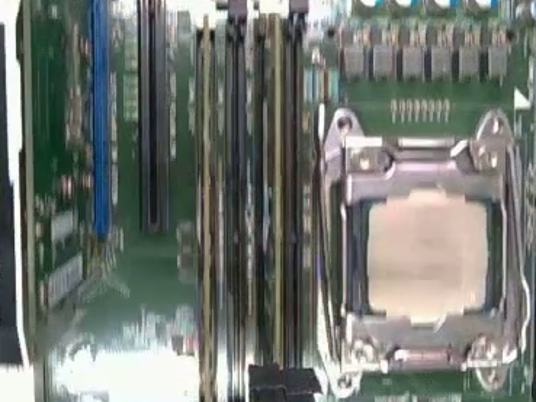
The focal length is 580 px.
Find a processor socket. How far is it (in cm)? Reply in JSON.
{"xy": [423, 264], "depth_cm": 20.3}
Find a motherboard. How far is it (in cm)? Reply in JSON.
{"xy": [167, 105], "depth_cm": 20.2}
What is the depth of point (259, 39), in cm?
20.1
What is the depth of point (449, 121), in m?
0.21
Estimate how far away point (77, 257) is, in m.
0.17
